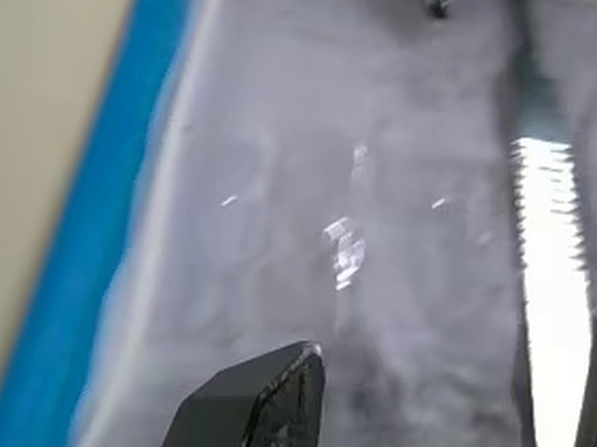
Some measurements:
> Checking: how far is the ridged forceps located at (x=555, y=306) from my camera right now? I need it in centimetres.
11.3 centimeters.
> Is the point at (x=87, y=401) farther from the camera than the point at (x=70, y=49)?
Nope.
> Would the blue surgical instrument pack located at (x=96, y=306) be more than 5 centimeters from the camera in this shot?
Yep.
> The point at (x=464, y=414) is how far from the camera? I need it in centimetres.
10.6 centimeters.
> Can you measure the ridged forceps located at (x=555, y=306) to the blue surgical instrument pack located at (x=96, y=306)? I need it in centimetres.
6.6 centimeters.
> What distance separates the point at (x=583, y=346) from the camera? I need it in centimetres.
10.9 centimeters.
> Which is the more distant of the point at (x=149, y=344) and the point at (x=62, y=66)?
The point at (x=62, y=66).
